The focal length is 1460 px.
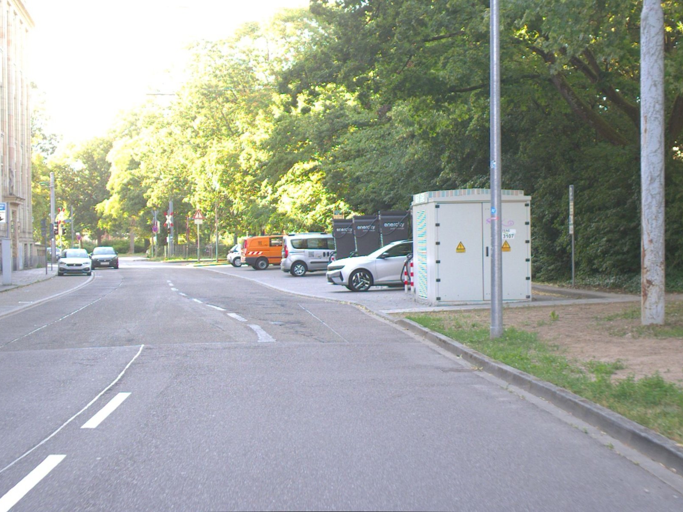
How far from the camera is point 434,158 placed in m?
55.8

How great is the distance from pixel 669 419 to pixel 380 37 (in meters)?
23.5

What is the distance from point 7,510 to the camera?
8167 mm

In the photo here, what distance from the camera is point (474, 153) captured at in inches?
1784

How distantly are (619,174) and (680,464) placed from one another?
28872 mm

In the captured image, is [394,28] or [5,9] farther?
[5,9]

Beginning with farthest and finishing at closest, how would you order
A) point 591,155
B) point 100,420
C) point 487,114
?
point 487,114 → point 591,155 → point 100,420

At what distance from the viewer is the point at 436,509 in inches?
323

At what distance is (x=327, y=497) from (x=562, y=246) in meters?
33.6

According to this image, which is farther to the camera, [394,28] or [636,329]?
[394,28]

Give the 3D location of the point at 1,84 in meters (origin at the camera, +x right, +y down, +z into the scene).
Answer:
(-16.87, -8.46, 72.30)

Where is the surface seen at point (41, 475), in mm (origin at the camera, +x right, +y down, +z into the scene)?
(-1930, 1408, 9397)

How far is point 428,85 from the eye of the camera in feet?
123

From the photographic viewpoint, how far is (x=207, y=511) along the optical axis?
26.6 feet

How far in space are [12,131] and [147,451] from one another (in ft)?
221

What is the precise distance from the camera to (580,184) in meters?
39.1

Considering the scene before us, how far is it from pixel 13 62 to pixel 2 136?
5.61 m

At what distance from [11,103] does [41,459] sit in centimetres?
6785

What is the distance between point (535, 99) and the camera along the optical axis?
40.2 metres

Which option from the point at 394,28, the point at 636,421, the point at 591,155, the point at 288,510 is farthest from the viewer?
the point at 591,155

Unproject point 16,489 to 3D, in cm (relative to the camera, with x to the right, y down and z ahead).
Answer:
(-199, 142, 895)

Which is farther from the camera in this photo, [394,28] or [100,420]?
[394,28]

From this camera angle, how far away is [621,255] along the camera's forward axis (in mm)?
35171
